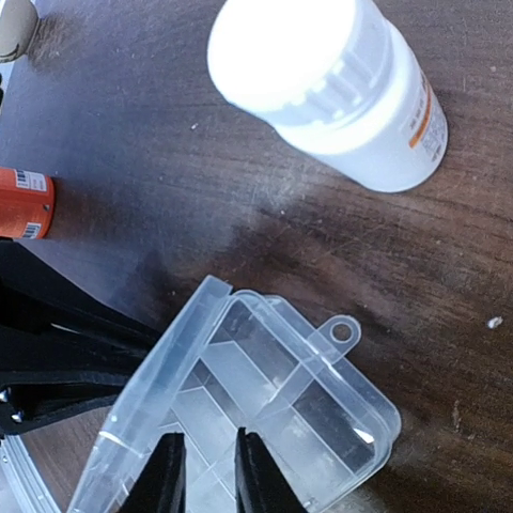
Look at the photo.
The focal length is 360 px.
Q: If the arm picks up objects in order from the right of the image to the left, which does it grab first, the white capped bottle located at (327, 80) or the orange bottle located at (17, 203)?
A: The white capped bottle.
Q: If the robot visits the orange bottle located at (17, 203) first and then the white capped bottle located at (327, 80), which way does it travel between them, right or left?
A: Right.
Q: Does the white capped bottle located at (327, 80) miss out on being the more distant of it and the orange bottle located at (17, 203) from the lens?
A: Yes.
